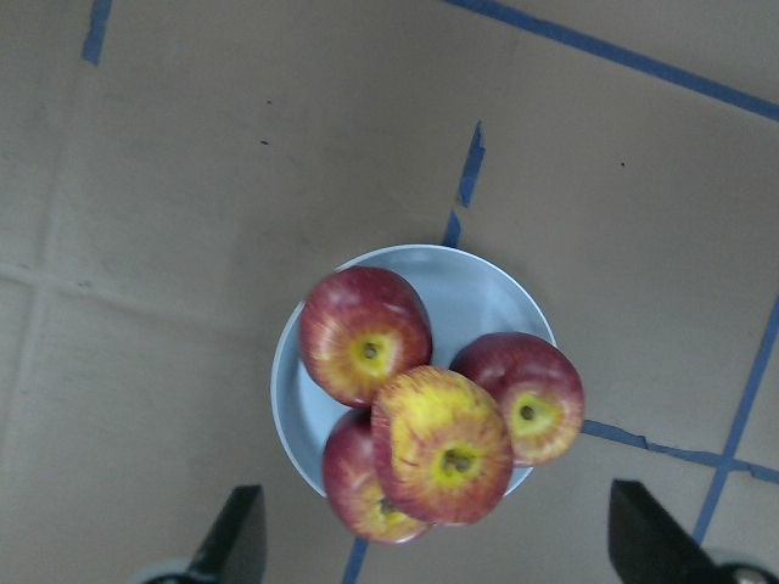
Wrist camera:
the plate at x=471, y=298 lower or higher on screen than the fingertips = higher
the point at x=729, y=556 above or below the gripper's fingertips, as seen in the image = below
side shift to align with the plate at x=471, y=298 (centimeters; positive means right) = +4
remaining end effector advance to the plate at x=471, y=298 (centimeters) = 20
